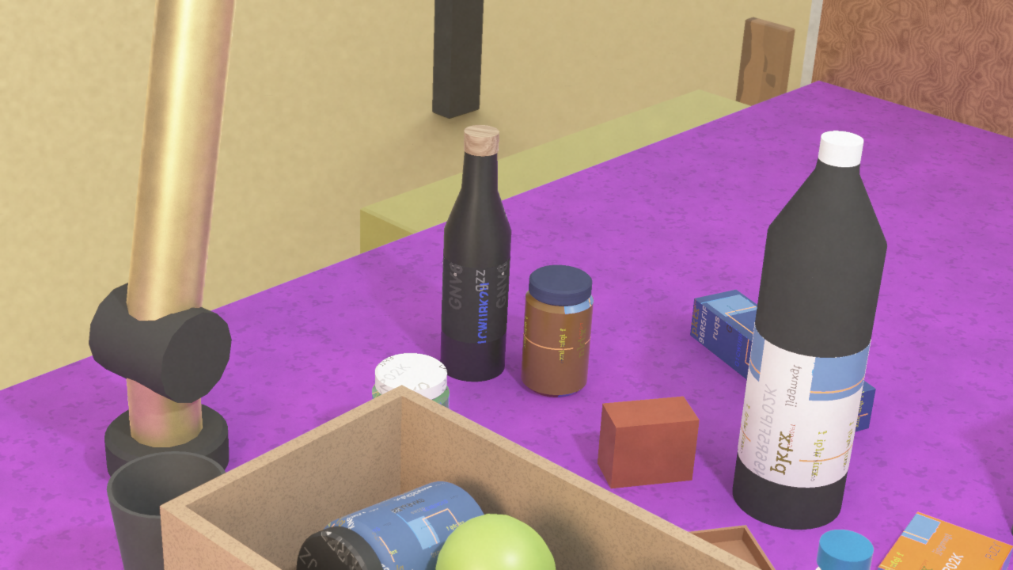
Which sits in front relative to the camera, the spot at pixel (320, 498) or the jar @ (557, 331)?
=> The spot at pixel (320, 498).
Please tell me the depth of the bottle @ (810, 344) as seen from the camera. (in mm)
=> ~1095 mm.
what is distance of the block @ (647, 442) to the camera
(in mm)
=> ~1195 mm.
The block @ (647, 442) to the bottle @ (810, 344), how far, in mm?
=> ~170 mm.
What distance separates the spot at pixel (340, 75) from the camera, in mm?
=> ~4717 mm.
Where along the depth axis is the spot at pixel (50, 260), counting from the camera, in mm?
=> ~3452 mm.
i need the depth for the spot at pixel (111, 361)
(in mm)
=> ~1145 mm.
